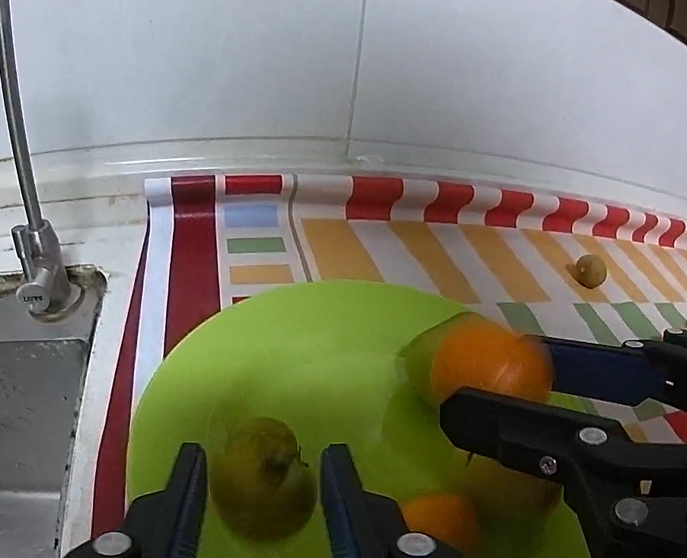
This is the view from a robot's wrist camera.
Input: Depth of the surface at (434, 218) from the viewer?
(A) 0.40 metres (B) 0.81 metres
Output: (A) 0.40 metres
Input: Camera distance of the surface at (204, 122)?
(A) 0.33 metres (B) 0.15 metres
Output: (A) 0.33 metres
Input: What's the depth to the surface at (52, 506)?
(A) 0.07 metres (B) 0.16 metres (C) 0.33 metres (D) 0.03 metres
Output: (C) 0.33 metres
